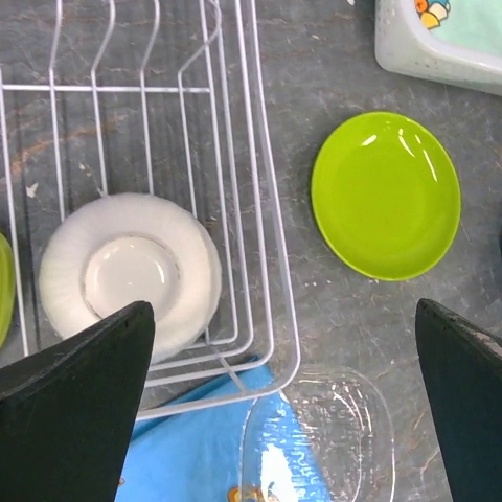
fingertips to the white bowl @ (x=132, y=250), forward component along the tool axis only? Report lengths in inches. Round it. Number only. 3
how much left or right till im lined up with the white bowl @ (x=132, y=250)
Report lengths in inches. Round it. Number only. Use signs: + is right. -3
